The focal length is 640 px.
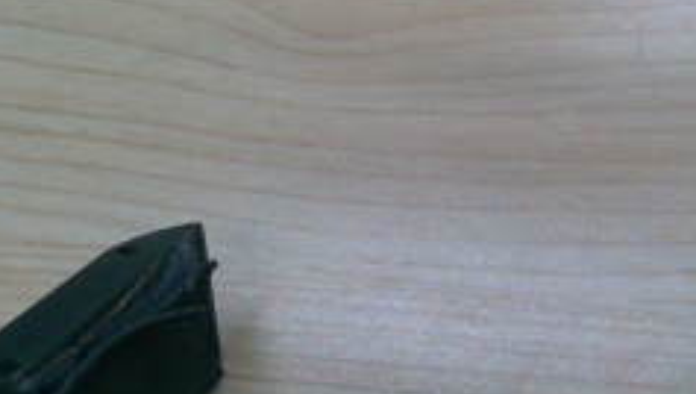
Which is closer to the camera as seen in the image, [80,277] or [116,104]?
[80,277]

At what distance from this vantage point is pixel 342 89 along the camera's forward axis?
0.405ft

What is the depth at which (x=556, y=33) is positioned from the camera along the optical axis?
122 mm

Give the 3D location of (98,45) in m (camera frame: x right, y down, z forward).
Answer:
(-0.048, -0.030, 0.138)

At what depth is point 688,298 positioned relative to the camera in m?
0.094

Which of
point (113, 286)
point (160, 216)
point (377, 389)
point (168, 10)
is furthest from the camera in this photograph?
point (168, 10)

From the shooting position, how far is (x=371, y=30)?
5.09 inches

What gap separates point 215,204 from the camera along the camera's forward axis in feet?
0.381

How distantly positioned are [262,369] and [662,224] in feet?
0.227

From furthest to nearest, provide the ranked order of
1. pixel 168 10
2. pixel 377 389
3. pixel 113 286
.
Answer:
1. pixel 168 10
2. pixel 377 389
3. pixel 113 286

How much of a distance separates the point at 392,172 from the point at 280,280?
0.088 feet

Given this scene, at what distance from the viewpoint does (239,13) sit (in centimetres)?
13.6

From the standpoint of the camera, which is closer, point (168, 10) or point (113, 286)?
point (113, 286)

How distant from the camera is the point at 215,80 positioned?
0.129 m

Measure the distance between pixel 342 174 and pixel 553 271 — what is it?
4.0 cm

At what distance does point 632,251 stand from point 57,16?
0.122m

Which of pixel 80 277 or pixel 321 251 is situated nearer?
pixel 80 277

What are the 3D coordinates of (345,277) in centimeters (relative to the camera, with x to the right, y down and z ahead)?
(0.0, 1.3, 10.6)

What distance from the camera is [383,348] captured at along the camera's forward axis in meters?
0.099

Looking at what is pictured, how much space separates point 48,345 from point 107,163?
0.064 meters

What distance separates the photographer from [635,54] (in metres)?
0.117

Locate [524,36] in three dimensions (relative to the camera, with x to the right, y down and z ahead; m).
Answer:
(0.035, -0.031, 0.123)

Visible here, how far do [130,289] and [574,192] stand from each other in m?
0.071
